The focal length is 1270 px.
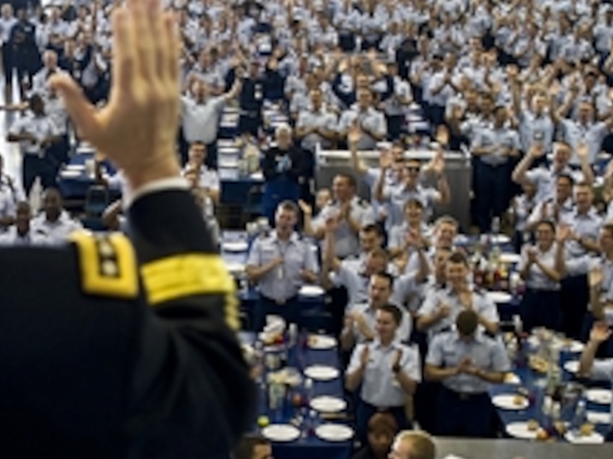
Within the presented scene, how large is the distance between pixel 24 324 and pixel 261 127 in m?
13.5

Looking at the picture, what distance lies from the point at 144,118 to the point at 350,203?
28.2ft

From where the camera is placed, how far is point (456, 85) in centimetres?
1498

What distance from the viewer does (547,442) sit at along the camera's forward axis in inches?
259

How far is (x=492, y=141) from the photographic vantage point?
12372 mm

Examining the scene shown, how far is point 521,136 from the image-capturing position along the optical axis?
1304cm

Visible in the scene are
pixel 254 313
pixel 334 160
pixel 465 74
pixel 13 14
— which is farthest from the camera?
pixel 13 14

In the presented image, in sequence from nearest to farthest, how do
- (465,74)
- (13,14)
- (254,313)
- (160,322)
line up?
1. (160,322)
2. (254,313)
3. (465,74)
4. (13,14)

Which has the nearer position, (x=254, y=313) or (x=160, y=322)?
(x=160, y=322)

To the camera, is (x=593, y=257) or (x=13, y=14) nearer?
(x=593, y=257)

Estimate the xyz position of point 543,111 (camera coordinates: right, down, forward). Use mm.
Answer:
(2399, -1202, 12829)

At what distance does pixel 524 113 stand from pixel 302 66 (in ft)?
9.62

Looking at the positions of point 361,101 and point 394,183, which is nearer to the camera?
point 394,183

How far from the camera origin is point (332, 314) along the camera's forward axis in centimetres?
933

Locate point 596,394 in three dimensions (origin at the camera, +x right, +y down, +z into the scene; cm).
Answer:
(174, 99, 760)

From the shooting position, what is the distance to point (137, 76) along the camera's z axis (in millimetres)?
1229

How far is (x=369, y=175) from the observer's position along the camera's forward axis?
11.2 metres

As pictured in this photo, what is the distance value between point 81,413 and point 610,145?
42.3 feet

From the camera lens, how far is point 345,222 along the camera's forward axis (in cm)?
978

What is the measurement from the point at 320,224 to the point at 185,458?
8.62 meters

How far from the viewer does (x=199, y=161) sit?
34.7 ft

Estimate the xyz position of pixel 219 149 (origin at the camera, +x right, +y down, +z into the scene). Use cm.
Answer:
(-89, -82, 1297)

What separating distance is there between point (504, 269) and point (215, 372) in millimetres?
8643
